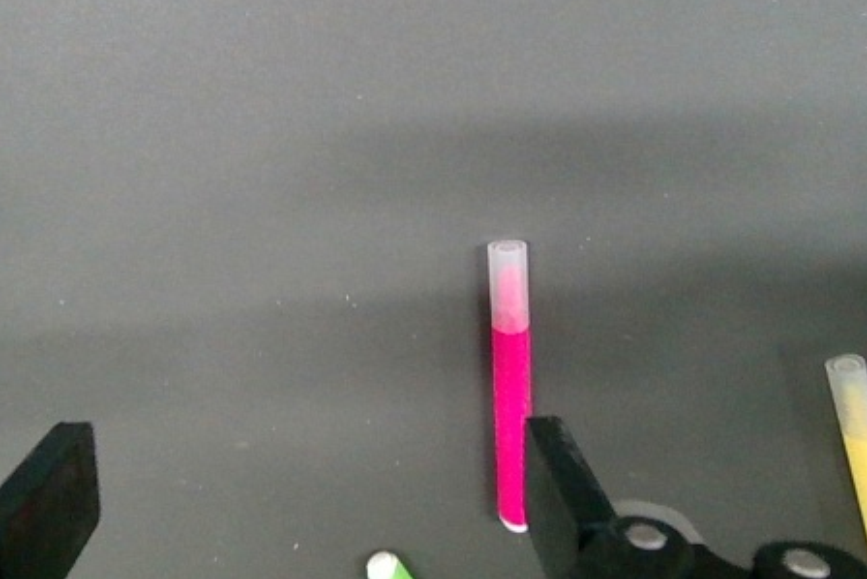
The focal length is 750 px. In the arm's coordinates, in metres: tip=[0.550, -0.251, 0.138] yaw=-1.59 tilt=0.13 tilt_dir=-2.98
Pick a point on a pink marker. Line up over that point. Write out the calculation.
Pink marker: at (506, 254)
Spot straight below the gripper: (326, 262)
Error right in the picture ≈ 0.073 m
Error up in the picture ≈ 0.003 m
Picture right, in the arm's axes = (cos(yaw), sin(yaw)) = (cos(-1.59), sin(-1.59)) = (-0.019, -1.000)
Picture up, in the arm's axes = (-sin(yaw), cos(yaw)) = (1.000, -0.019)
Move = error right × picture right + error up × picture up = 0.073 × (-0.019, -1.000) + 0.003 × (1.000, -0.019) = (0.002, -0.073) m
Target = tip + move = (0.550, -0.251) + (0.002, -0.073) = (0.552, -0.324) m
Length of the move = √(0.002² + (-0.073)²) = 0.073 m
Lined up to begin with (within 0.02 m)? 0.073 ≥ 0.02, so no
